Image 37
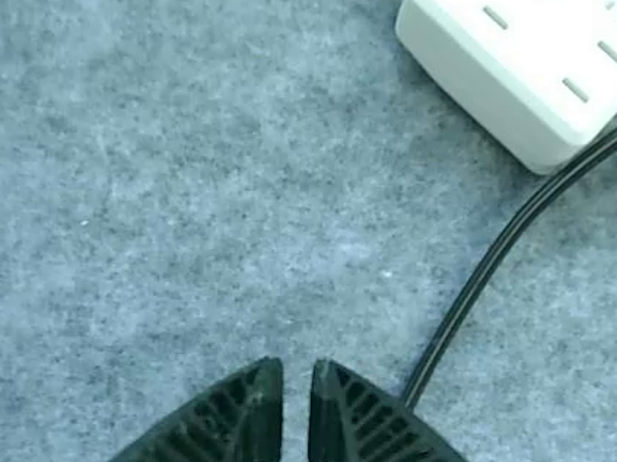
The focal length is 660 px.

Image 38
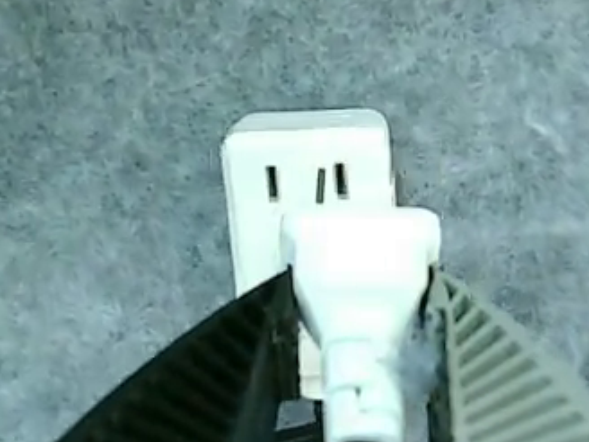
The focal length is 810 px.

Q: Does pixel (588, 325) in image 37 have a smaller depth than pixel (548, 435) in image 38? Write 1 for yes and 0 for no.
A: 0
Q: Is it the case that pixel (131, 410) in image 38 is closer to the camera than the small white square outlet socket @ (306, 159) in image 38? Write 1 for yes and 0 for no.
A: 1
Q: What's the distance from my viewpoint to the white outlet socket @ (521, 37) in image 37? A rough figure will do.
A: Approx. 5 inches.
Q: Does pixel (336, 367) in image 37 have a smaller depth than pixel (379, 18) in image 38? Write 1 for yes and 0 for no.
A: 1
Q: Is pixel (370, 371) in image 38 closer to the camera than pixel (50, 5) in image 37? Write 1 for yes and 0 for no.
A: 1
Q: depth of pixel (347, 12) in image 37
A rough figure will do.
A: Approx. 6 inches.
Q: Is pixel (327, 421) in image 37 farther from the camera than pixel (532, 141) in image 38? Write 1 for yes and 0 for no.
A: 0
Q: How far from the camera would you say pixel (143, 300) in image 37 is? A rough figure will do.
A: Approx. 6 inches.
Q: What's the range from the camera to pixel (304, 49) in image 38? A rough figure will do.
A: Approx. 6 inches.
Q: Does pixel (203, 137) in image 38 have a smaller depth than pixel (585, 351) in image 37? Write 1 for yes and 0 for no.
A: 0
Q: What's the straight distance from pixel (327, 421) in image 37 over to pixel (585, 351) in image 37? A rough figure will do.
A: Approx. 3 inches.
